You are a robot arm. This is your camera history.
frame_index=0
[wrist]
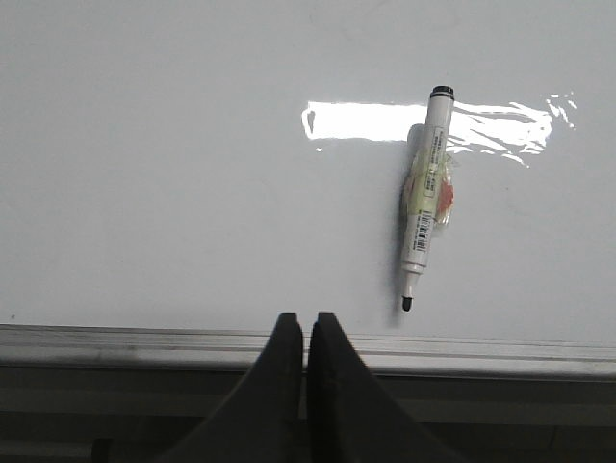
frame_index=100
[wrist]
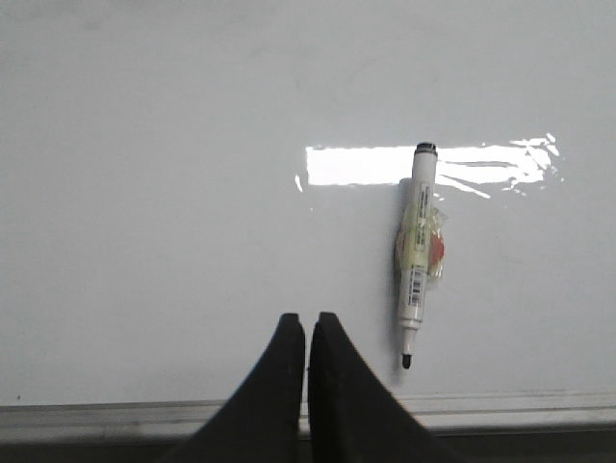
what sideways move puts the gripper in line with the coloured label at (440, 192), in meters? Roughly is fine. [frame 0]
0.08 to the right

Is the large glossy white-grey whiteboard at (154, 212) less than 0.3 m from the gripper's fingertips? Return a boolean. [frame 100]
true

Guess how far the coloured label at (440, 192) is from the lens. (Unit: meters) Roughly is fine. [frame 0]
0.28

